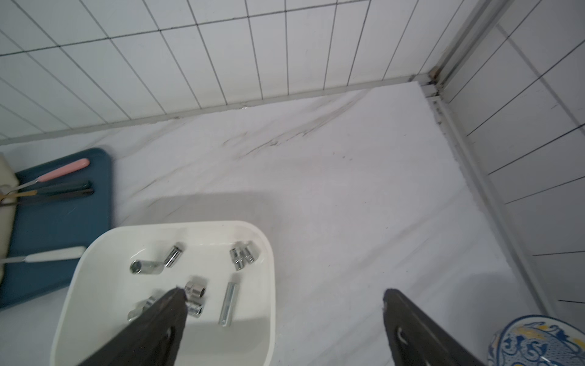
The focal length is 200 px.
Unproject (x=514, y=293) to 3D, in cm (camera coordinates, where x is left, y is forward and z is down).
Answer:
(-30.7, 27.3, 13.7)

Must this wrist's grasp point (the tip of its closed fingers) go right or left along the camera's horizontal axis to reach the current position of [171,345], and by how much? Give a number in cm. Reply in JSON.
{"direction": "left", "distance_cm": 4.7}

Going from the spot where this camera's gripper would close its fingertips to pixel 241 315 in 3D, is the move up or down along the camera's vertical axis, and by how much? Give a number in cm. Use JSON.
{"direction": "down", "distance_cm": 11.6}

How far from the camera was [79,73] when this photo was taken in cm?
36.4

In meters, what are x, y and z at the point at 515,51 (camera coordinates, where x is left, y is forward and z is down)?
(-0.366, 0.325, -0.195)

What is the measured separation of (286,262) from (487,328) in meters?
0.266

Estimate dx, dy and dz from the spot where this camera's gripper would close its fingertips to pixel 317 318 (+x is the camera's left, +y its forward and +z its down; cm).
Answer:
(-4.2, 17.6, 11.6)

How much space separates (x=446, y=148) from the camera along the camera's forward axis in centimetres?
36.0

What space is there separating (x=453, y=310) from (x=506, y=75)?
14.24 inches

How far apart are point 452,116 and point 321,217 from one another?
345mm

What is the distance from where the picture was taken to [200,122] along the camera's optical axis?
40.9 cm

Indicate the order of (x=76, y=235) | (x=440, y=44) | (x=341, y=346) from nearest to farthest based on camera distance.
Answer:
1. (x=341, y=346)
2. (x=76, y=235)
3. (x=440, y=44)

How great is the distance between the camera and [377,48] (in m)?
0.386

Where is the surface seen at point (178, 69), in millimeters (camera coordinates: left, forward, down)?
(197, 377, -195)

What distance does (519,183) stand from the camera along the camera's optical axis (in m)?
0.335

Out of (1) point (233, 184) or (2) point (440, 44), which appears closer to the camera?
(1) point (233, 184)

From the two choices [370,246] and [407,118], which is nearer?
[370,246]

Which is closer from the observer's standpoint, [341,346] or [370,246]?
[341,346]

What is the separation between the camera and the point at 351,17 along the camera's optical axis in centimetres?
33.4

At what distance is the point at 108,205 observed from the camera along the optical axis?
1.127ft

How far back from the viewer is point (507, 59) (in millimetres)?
336

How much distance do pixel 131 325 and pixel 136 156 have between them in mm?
398

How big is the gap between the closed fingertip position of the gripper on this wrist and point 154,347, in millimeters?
53

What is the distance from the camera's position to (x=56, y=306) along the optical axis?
0.967ft

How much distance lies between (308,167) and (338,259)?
0.147 meters

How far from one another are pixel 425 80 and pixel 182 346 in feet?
2.037

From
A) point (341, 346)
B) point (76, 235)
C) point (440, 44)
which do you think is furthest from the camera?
point (440, 44)
